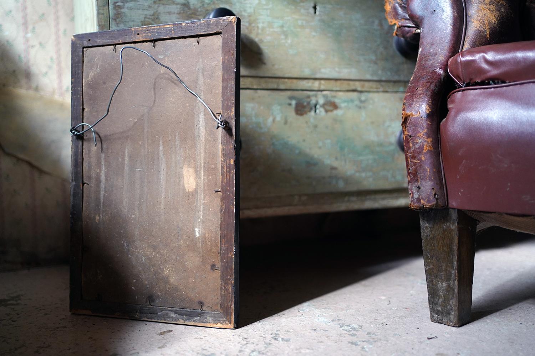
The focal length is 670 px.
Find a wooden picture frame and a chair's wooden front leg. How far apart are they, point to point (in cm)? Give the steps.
Wooden picture frame: at (225, 172), depth ≈ 99.6 cm
Chair's wooden front leg: at (449, 264), depth ≈ 95.2 cm
Gap in the image plane ≈ 34.5 cm
Depth gap = 99.6 - 95.2 = 4.4 cm
Distance = √(gap in the image plane² + depth gap²) = √(34.5² + 4.4²) = 34.8 cm
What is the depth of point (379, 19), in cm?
126.6
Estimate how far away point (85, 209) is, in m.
1.062
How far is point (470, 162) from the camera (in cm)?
89.4
